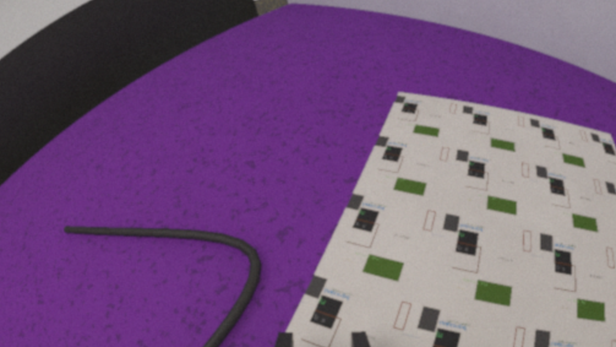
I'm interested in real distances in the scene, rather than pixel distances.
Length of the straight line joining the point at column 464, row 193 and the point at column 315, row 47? Roughly 286 millimeters.
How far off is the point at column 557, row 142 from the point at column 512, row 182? Roughly 71 millimeters.
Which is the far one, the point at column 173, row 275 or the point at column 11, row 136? The point at column 11, row 136.
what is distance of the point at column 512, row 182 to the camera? Roughly 186 millimeters.
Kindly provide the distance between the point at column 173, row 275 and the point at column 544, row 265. Roughly 223 millimeters.
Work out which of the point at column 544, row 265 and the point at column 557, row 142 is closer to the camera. The point at column 544, row 265.
